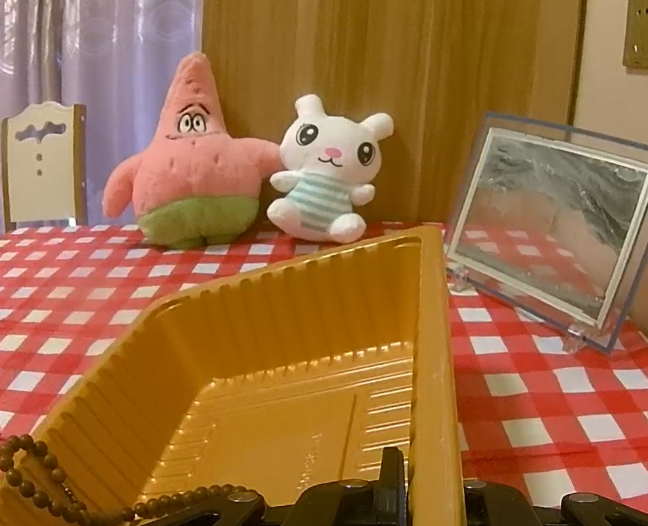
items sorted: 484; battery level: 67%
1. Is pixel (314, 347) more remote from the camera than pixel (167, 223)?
No.
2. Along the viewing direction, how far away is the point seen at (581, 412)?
30.0 cm.
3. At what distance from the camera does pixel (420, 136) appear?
65.3 cm.
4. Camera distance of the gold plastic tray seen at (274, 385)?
29.5 cm.
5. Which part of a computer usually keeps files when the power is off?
The storage drive.
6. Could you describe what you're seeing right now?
I see a yellow-orange plastic tray with a string of dark beads at its edge on a red and white checked tablecloth, with two plush toys and a clear-edged frame behind it.
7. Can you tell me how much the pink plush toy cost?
No, I can't tell its price from what I see.
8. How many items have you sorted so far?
I have sorted 484 items so far.
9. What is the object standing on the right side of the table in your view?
It's a clear-edged frame on a stand, with a white border around a grey, swirly picture.
